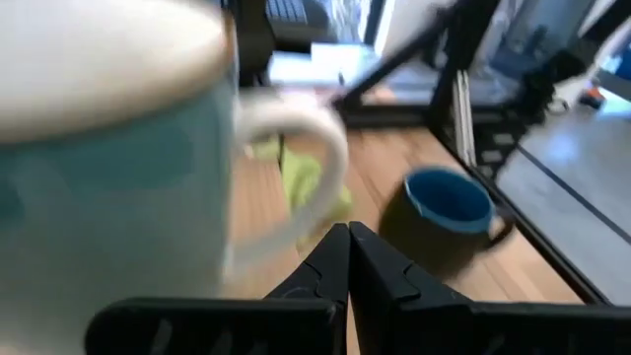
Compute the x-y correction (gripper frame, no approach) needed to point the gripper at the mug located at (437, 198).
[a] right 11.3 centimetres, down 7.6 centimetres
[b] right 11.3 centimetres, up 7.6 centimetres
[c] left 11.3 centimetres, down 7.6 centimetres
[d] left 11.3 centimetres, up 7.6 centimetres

a

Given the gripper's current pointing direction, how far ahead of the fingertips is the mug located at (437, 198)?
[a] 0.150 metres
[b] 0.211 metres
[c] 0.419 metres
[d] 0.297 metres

b

